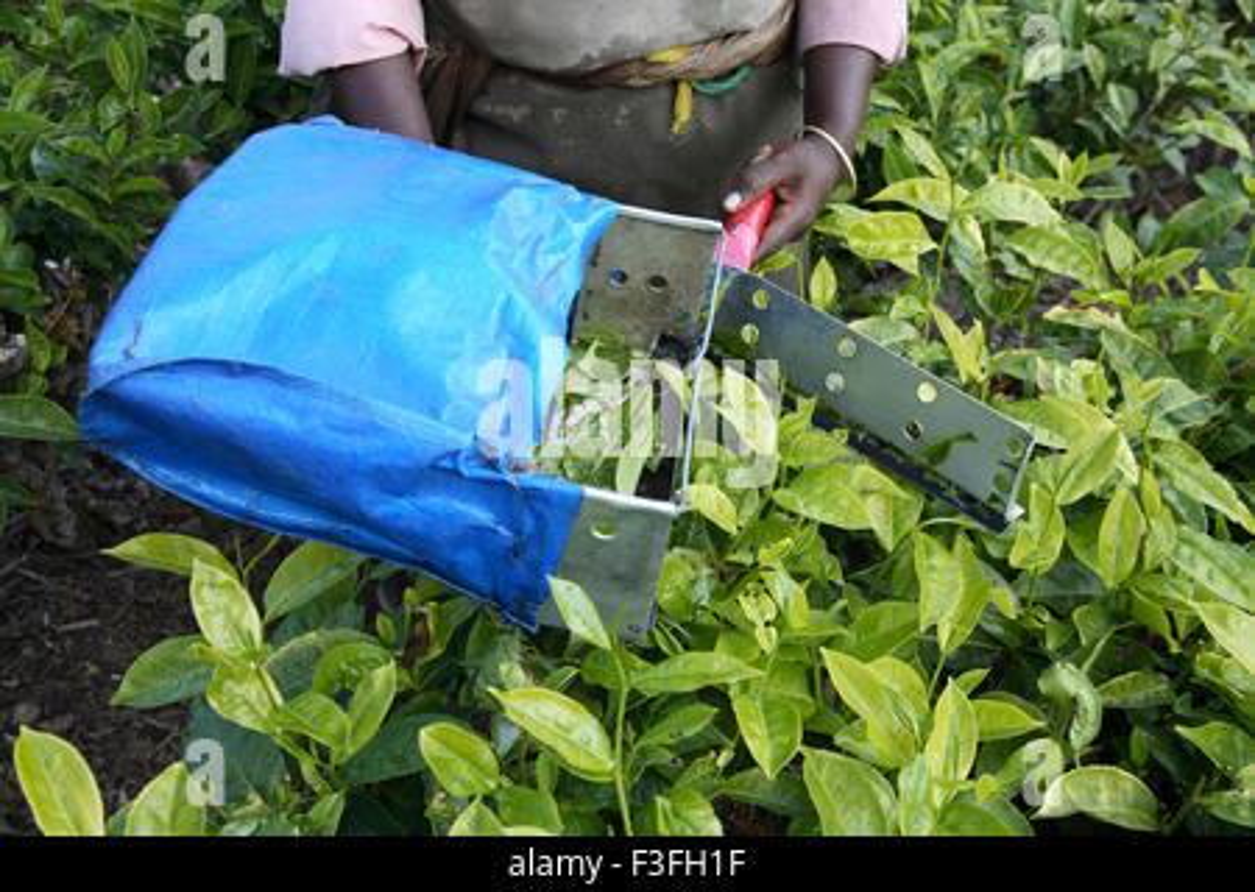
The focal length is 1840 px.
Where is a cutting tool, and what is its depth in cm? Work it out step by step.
Position in the image: (807, 352)
Edges: (573, 330), (1030, 447)
Size in pixels = √((1030 − 573)² + (447 − 330)²) = 472 px
Real size ≈ 36.5 cm
Depth = focal length × real size / size in pixels = 1840 × 36.5 / 472 = 142.3 cm
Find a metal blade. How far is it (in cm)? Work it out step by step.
Position in the image: (888, 400)
Edges: (726, 291), (1016, 491)
Size in pixels = √((1016 − 726)² + (491 − 291)²) = 352 px
Real size ≈ 27.7 cm
Depth = focal length × real size / size in pixels = 1840 × 27.7 / 352 = 144.8 cm
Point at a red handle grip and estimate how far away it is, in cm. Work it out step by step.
Position in the image: (746, 232)
Edges: (729, 263), (768, 193)
Size in pixels = √((768 − 729)² + (263 − 193)²) = 80 px
Real size ≈ 7.0 cm
Depth = focal length × real size / size in pixels = 1840 × 7.0 / 80 = 161.0 cm
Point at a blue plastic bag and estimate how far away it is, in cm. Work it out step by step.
Position in the image: (358, 352)
Edges: (129, 285), (548, 408)
Size in pixels = √((548 − 129)² + (408 − 285)²) = 437 px
Real size ≈ 29.4 cm
Depth = focal length × real size / size in pixels = 1840 × 29.4 / 437 = 123.8 cm
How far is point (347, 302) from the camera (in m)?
1.233
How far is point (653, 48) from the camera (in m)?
1.714
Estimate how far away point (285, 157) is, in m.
1.380
